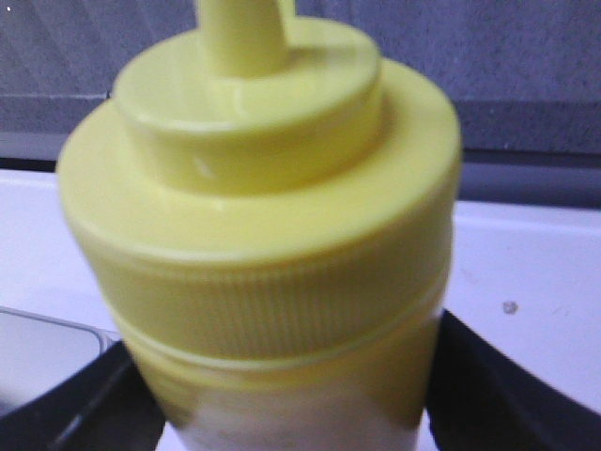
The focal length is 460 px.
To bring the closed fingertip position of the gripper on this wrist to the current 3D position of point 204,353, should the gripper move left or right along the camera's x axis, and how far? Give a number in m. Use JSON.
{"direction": "left", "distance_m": 0.017}

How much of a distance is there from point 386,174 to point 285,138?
1.6cm

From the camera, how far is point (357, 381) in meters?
0.07

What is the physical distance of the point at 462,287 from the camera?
29.9 cm

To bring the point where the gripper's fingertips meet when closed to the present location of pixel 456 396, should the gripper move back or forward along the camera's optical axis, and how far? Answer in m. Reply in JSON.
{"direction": "back", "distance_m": 0.027}

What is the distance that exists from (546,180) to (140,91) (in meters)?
0.33

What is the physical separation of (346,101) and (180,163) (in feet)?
0.08

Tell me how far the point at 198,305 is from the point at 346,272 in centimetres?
2.0

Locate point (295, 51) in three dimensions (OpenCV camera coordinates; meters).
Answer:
(0.000, -0.026, 0.074)

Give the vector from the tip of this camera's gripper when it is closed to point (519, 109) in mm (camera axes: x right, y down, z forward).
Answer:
(130, -95, 163)

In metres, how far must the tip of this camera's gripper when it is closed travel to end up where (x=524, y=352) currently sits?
0.20

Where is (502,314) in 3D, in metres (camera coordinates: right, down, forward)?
(0.124, 0.060, 0.281)

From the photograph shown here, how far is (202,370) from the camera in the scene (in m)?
0.07

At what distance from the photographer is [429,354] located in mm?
93

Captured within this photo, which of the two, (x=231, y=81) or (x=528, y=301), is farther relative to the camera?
(x=528, y=301)

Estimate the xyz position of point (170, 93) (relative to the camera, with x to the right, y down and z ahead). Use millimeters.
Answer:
(-19, -18, 68)

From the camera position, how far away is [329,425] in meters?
0.08

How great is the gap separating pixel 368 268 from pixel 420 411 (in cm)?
2.5

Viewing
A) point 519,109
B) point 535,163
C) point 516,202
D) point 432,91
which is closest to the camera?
point 432,91

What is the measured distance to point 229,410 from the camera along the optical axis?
71 millimetres

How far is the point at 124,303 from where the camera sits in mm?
68

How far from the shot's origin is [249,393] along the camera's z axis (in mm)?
70

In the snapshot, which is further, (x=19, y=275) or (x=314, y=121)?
(x=19, y=275)

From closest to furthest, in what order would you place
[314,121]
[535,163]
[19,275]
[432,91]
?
[314,121] < [432,91] < [535,163] < [19,275]

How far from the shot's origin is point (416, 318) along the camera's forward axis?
8.0cm

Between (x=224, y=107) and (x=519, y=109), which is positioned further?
(x=519, y=109)

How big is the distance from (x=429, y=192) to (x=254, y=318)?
1.22 inches
